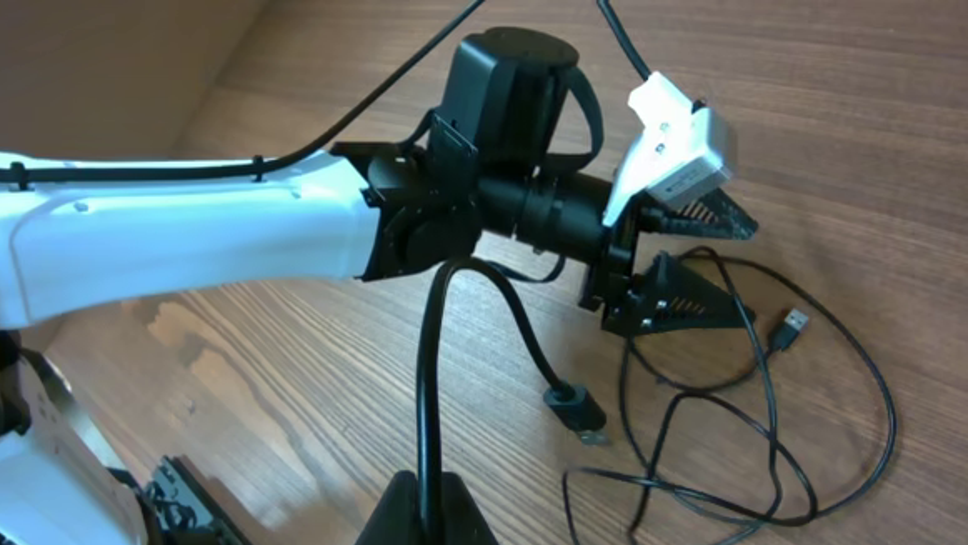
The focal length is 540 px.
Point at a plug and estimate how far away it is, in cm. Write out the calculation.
Location: (785, 334)
Edges: (771, 351), (802, 314)
Apparent size = sqrt((802 - 771)**2 + (351 - 314)**2) = 48 px
True size ~ 3.4 cm
Depth = focal length * true size / apparent size = 540 * 3.4 / 48 = 38.2 cm
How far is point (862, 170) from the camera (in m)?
0.398
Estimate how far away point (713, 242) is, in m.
0.430
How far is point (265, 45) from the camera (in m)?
0.857
